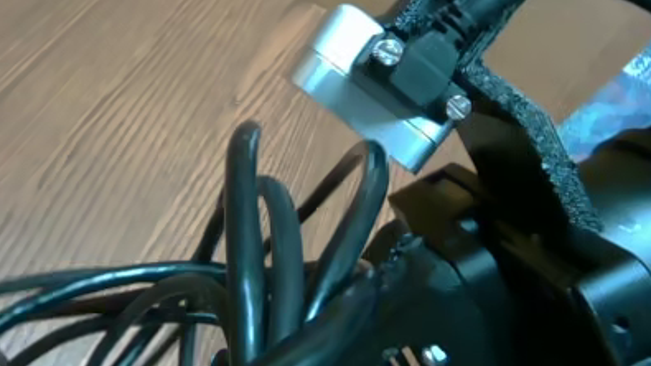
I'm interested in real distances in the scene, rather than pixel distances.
What's the distance between pixel [65, 356] and pixel [68, 68]? -> 12.3 inches
What's the distance between pixel [126, 185] and pixel [422, 322]? -> 16.7 inches
What's the distance between pixel [482, 89] and pixel [23, 131]? -> 19.1 inches
pixel [65, 356] vs pixel [422, 322], which is further away -> Pixel [65, 356]
Depth reading at pixel [23, 131]? -> 19.1 inches
I'd like the distance from the camera to pixel [465, 325]. -> 5.1 inches
Which is further off, pixel [482, 89] or pixel [68, 68]? -> Pixel [68, 68]
